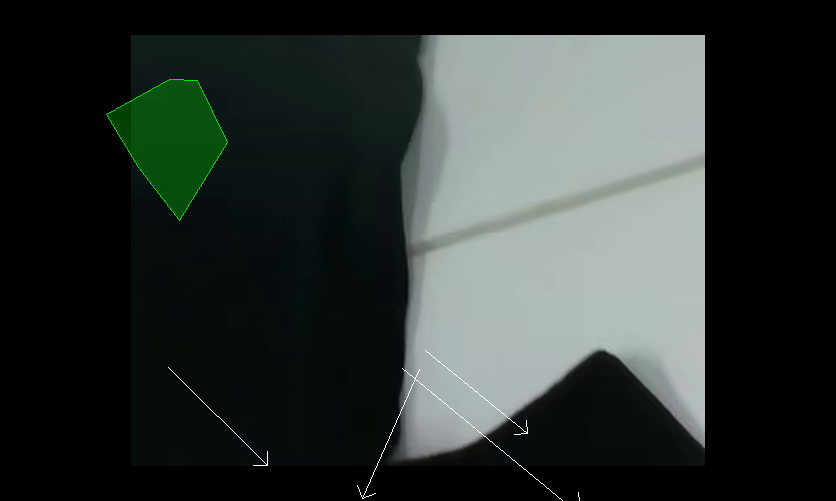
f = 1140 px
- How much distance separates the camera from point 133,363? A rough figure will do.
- 40 centimeters
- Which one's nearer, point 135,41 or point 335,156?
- Point 335,156
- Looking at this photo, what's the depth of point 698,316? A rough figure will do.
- 30 centimeters
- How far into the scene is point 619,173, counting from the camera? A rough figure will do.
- 35 centimeters
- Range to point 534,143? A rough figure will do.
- 38 centimeters
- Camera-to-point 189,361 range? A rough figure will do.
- 38 centimeters
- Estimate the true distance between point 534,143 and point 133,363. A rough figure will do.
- 16 centimeters
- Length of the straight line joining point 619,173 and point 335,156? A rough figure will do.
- 12 centimeters
